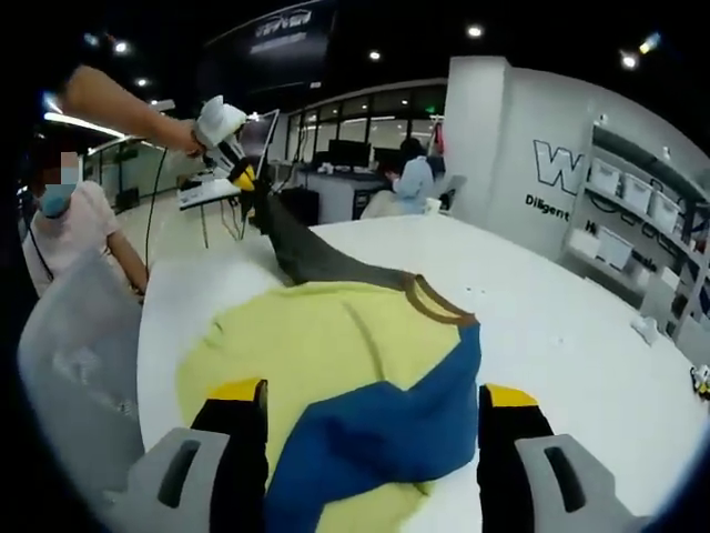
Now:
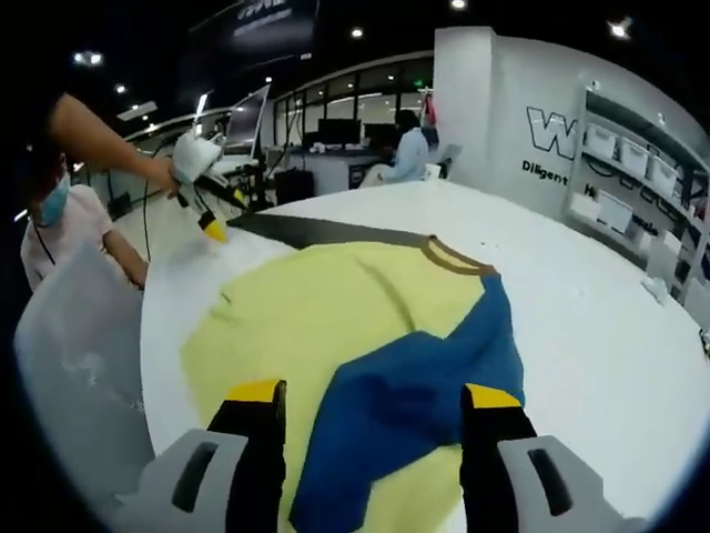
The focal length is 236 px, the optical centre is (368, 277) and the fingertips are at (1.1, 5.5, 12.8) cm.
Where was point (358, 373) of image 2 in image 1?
[323, 414]
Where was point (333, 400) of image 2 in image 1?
[300, 433]
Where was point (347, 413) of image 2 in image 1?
[310, 446]
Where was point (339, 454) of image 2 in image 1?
[300, 478]
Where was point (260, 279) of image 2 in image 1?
[251, 311]
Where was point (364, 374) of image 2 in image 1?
[327, 415]
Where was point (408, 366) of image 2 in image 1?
[366, 414]
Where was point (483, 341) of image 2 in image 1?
[439, 397]
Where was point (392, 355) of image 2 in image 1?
[353, 402]
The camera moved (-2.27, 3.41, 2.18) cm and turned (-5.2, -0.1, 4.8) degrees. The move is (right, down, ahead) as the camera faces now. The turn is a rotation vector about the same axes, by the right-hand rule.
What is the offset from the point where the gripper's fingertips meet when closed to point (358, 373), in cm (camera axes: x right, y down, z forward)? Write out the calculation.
Match in image 1: (323, 414)
Lens distortion: too large to triangulate
Estimated depth ≈ 17.0 cm
Right of the camera ≈ -0.7 cm
Down from the camera ≈ 7.4 cm
Offset = (right, down, depth) - fingertips = (-0.7, 7.4, 17.0) - (1.1, 5.5, 12.8) = (-1.8, 1.9, 4.2) cm
Would the fingertips close on that exact spot? no
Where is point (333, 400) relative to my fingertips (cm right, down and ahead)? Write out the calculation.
Match in image 1: (300, 433)
Lens distortion: too large to triangulate
Estimated depth ≈ 16.0 cm
Right of the camera ≈ -2.6 cm
Down from the camera ≈ 9.3 cm
Offset = (right, down, depth) - fingertips = (-2.6, 9.3, 16.0) - (1.1, 5.5, 12.8) = (-3.7, 3.8, 3.2) cm
Would the fingertips close on that exact spot? no
